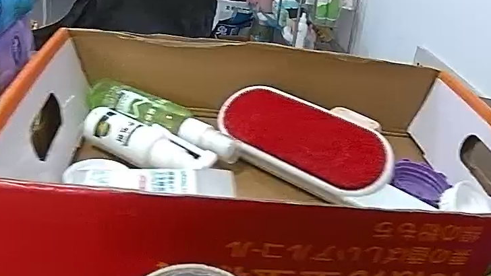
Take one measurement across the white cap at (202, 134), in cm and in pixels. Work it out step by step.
Physical size ≈ 4.5 cm
Opposite edges: (182, 124), (239, 154)
Apparent size = √((239 - 182)² + (154 - 124)²) = 64 px
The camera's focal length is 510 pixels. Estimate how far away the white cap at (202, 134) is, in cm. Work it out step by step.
Depth = focal length · physical size / apparent size = 510 · 4.5 / 64 = 35.9 cm
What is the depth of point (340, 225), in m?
0.207
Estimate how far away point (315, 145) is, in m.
0.325
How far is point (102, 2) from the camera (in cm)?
162.3
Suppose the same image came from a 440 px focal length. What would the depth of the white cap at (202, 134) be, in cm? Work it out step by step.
Depth = focal length · physical size / apparent size = 440 · 4.5 / 64 = 30.9 cm
